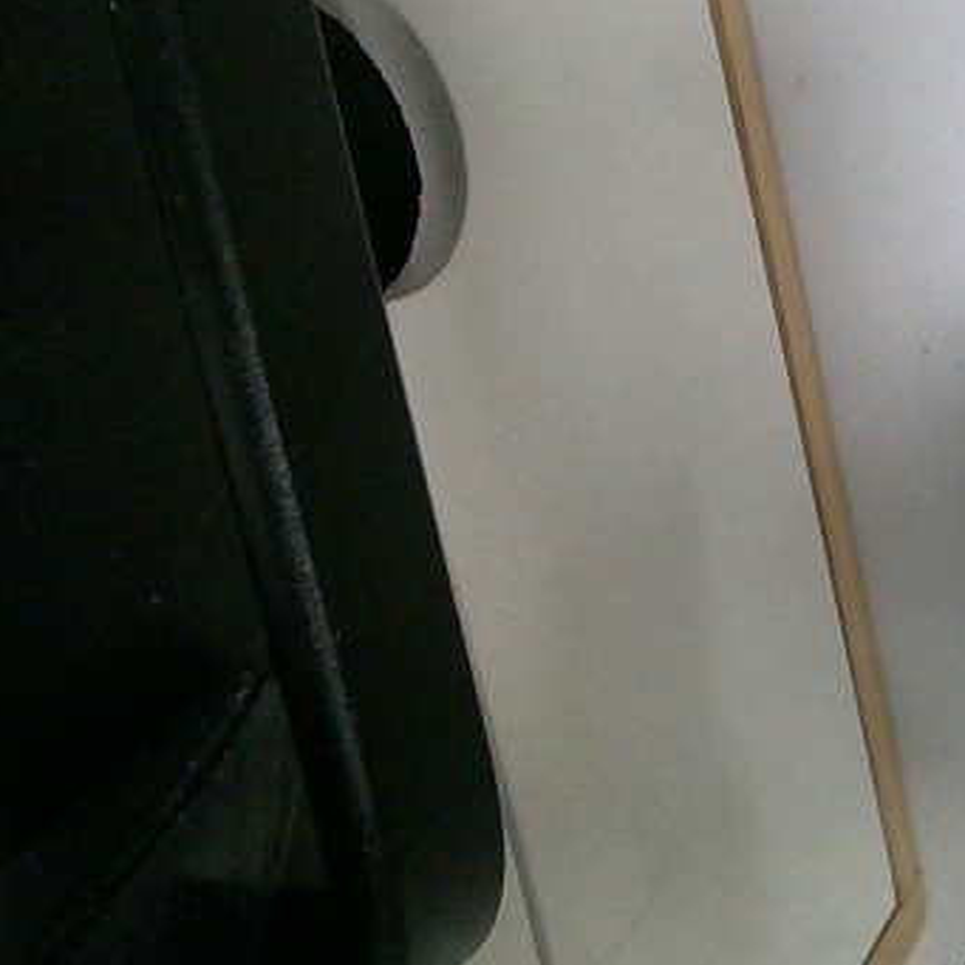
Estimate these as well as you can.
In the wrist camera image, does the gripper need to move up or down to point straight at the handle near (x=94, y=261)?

up

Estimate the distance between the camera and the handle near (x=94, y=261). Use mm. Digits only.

81

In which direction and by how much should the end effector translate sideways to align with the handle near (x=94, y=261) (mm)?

48 left

